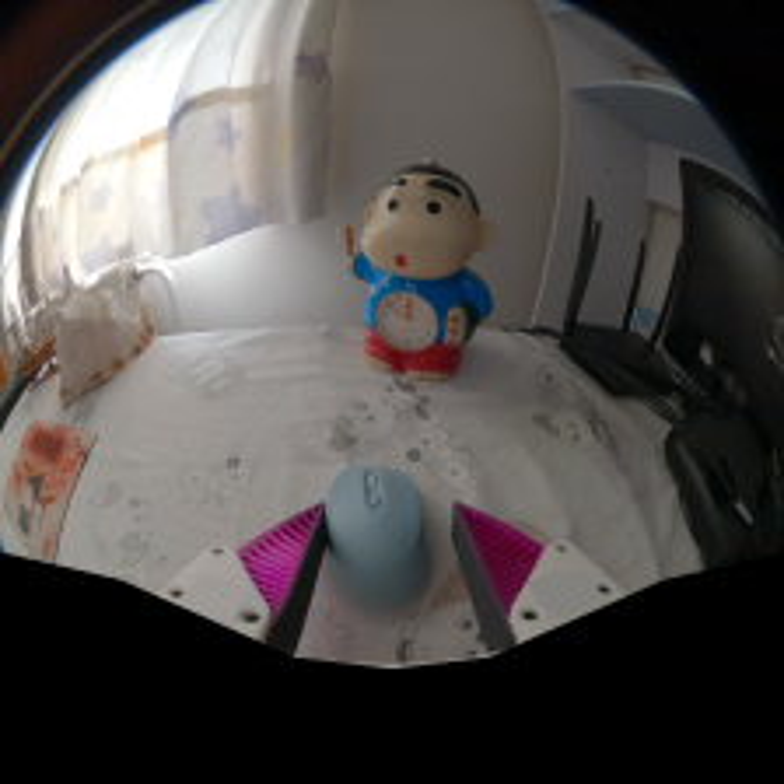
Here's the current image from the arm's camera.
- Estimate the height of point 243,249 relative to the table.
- 70 mm
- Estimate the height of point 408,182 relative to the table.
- 194 mm
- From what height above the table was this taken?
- 192 mm
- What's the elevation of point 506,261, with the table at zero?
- 58 mm
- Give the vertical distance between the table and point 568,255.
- 107 mm
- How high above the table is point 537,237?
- 125 mm
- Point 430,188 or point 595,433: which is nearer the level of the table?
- point 595,433
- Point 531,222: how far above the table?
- 155 mm
